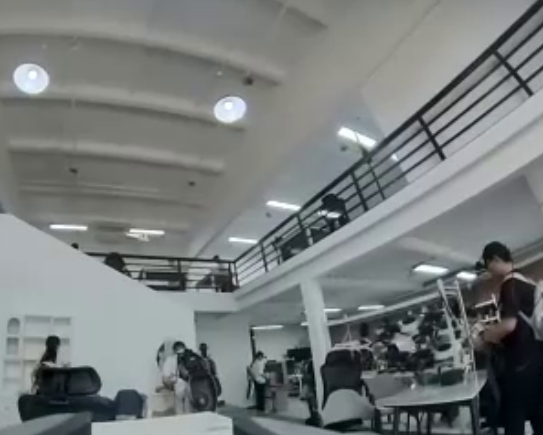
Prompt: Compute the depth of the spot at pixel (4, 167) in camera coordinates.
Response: 4548 mm

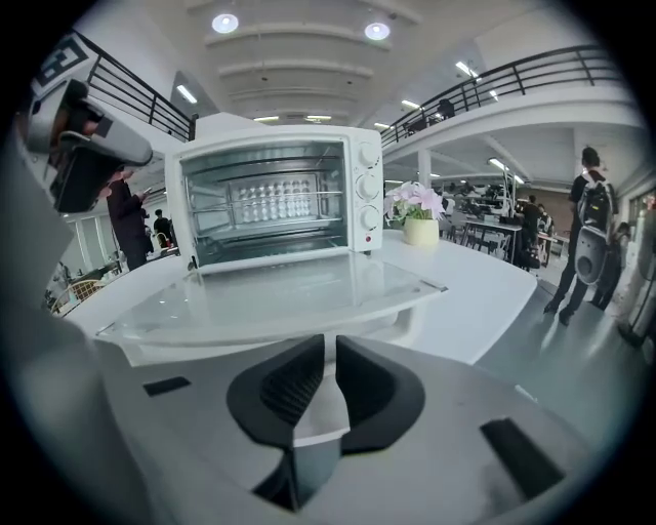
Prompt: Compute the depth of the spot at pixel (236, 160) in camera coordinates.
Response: 272 mm

